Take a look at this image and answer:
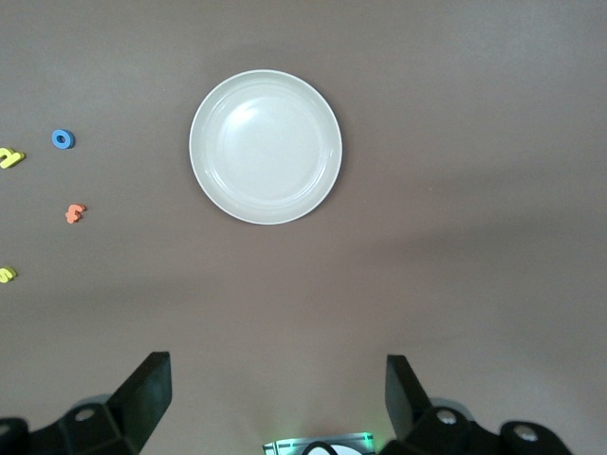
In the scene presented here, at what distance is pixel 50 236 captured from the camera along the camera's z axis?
1.766 ft

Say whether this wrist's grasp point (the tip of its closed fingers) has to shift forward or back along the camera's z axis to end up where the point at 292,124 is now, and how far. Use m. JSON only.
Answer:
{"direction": "forward", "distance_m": 0.322}

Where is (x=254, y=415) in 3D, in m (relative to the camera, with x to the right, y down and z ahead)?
(-0.090, 0.326, 0.637)

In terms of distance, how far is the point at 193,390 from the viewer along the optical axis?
0.621 m

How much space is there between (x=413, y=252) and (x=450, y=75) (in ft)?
0.811

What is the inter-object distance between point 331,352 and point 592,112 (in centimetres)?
50.6

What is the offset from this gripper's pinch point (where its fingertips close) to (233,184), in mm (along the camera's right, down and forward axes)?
(-89, -122, 344)

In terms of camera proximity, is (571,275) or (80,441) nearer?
(80,441)

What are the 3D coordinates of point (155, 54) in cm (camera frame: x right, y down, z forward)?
(-19.3, -22.3, 46.5)

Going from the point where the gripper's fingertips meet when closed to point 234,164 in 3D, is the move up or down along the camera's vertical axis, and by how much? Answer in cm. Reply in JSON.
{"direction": "up", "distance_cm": 14.8}

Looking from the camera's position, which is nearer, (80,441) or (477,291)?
(80,441)

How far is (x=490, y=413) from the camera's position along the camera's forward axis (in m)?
0.635

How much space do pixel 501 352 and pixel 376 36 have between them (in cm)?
52.0

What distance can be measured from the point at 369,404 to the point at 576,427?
371mm

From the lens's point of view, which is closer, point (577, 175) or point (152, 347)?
point (577, 175)

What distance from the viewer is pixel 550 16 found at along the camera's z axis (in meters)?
0.452

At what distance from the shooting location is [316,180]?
0.502 metres

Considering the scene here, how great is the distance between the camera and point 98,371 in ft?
2.002

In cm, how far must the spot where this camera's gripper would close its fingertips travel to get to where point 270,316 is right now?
42.4

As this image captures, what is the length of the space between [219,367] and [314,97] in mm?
449

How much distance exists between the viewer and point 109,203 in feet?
1.717

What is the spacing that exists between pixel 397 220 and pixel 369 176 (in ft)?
0.253

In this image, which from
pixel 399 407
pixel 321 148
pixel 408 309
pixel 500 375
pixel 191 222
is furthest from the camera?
pixel 500 375

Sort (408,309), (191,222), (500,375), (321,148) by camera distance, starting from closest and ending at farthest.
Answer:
(321,148) → (191,222) → (408,309) → (500,375)

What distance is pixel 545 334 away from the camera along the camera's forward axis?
1.926 ft

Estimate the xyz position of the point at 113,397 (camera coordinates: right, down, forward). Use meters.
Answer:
(-0.061, 0.054, 0.115)

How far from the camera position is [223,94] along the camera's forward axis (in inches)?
18.25
